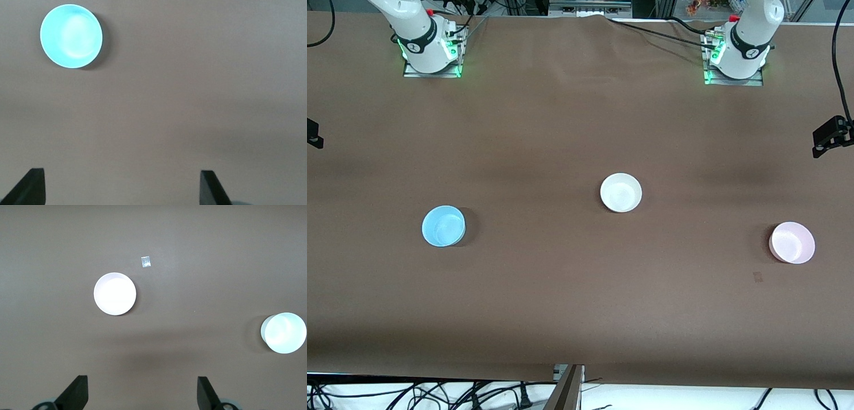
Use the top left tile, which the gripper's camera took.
For a two-finger grasp, how wide is the blue bowl at (72, 35) in mm?
Answer: 119 mm
What is the distance between the camera and the blue bowl at (72, 35) in mm?
Answer: 537 mm
